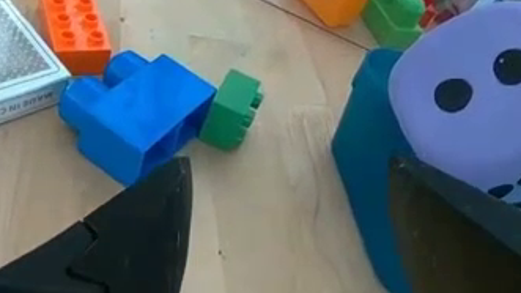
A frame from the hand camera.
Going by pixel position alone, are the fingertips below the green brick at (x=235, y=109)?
yes

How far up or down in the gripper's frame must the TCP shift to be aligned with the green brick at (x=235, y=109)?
down 5.0 centimeters

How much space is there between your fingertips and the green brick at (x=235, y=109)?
roughly 16.2 centimeters

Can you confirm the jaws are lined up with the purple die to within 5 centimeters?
no

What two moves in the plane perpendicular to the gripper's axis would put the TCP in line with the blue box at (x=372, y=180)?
right 5.7 centimeters, then down 7.9 centimeters

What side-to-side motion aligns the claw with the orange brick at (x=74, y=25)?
left 10.8 centimeters

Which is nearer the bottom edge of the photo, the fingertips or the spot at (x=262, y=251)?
the spot at (x=262, y=251)

